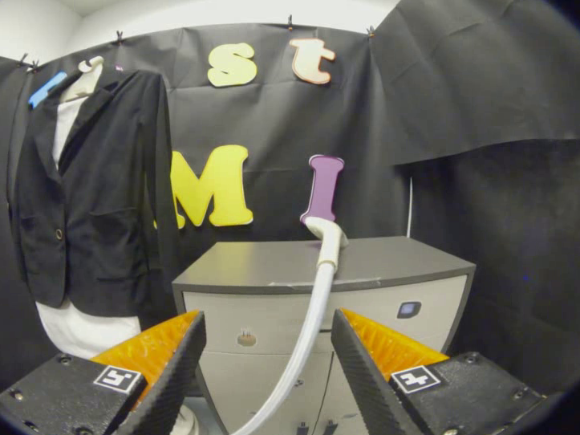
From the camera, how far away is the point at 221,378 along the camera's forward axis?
15.70 inches

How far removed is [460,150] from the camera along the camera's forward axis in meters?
0.577

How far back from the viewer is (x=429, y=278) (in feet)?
1.260

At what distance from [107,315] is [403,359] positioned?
0.523m

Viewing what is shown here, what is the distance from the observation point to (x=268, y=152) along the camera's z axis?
0.889 meters

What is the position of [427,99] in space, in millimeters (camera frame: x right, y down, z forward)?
(446, -424, 655)

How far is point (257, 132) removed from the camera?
0.873 meters

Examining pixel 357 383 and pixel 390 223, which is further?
pixel 390 223

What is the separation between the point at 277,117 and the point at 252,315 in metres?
0.771

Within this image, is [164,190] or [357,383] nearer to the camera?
[357,383]

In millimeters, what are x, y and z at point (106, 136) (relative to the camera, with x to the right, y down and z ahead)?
(-367, -187, 398)

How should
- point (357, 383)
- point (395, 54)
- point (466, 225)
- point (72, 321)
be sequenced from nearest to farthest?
point (357, 383), point (72, 321), point (466, 225), point (395, 54)

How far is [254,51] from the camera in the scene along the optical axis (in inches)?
32.36

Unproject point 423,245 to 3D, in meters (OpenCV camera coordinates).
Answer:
(0.329, 0.081, 0.574)

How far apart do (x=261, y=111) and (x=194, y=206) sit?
0.461m

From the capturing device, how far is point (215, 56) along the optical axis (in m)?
0.795

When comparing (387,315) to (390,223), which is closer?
(387,315)

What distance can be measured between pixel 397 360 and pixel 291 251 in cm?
49.6

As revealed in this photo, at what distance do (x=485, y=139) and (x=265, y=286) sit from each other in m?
0.633

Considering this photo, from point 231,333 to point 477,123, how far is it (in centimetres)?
76.9

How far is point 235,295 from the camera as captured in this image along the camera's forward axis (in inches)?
14.82

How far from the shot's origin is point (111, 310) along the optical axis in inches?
15.04

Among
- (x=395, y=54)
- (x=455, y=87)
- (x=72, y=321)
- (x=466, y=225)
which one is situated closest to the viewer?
(x=72, y=321)
